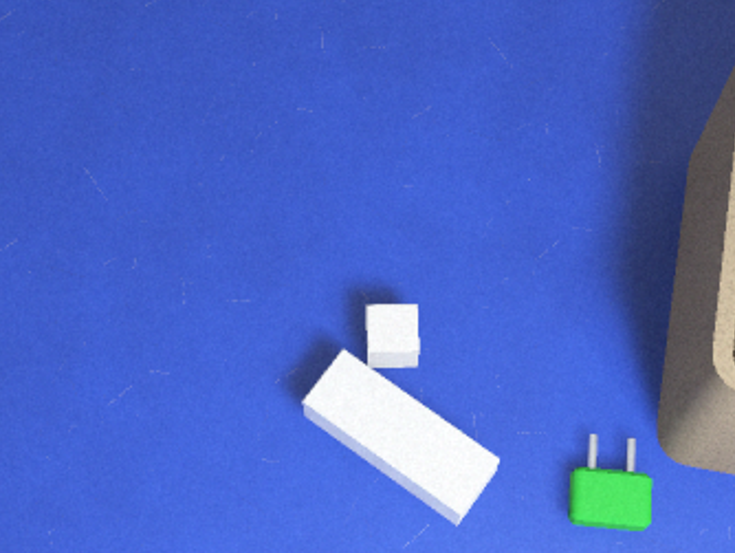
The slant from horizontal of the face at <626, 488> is 1°.
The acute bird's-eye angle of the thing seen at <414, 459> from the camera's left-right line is 36°.
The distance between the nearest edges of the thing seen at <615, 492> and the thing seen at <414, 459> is 3.7cm.
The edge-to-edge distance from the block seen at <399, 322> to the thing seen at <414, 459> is 0.6cm.
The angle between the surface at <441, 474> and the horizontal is 0°.
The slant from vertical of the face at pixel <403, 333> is 90°.
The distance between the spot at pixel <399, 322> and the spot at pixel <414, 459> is 7.0cm.
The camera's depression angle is 70°.
